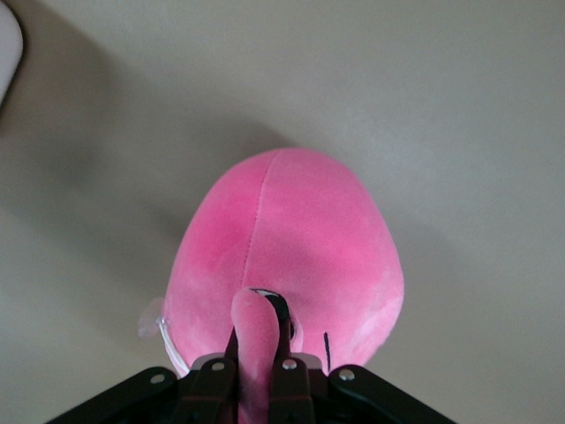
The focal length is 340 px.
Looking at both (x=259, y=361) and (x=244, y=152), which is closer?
(x=259, y=361)

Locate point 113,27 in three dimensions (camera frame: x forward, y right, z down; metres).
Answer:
(0.392, -0.198, -0.215)

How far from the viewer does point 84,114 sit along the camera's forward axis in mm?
418

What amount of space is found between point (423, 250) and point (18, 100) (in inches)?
20.87

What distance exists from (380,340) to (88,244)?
407 millimetres

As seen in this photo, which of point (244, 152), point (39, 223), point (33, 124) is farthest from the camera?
point (39, 223)

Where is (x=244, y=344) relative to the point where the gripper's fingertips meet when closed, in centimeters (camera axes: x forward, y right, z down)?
(-3.8, -0.4, -1.2)

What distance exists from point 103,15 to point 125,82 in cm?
7.7

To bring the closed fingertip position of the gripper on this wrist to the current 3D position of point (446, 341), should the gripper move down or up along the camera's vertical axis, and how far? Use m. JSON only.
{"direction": "down", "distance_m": 0.098}

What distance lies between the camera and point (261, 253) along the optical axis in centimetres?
17.6

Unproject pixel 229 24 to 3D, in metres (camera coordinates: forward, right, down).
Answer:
(0.375, -0.061, -0.209)

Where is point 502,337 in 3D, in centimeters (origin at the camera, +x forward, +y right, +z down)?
(40.8, 26.3, 15.0)

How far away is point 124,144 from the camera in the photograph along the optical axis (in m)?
0.420

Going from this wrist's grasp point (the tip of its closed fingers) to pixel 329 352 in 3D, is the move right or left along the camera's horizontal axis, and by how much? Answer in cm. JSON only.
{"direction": "right", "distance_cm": 3.5}

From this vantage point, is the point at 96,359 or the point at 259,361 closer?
the point at 259,361

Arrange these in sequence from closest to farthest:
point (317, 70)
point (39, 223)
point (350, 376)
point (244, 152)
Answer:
point (350, 376), point (317, 70), point (244, 152), point (39, 223)

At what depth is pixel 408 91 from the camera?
365 millimetres

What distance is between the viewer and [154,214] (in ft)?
1.424

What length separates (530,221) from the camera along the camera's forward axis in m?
0.376

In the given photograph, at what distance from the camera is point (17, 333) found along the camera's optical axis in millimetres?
503

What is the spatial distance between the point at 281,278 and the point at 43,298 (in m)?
0.473

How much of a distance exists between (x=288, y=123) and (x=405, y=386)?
36.4 cm

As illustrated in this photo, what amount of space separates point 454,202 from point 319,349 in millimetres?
281

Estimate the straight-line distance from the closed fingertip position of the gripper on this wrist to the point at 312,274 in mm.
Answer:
41

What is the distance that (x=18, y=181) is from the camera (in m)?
0.450

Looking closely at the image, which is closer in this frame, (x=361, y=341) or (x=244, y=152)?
(x=361, y=341)

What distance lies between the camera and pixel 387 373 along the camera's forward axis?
1.435 ft
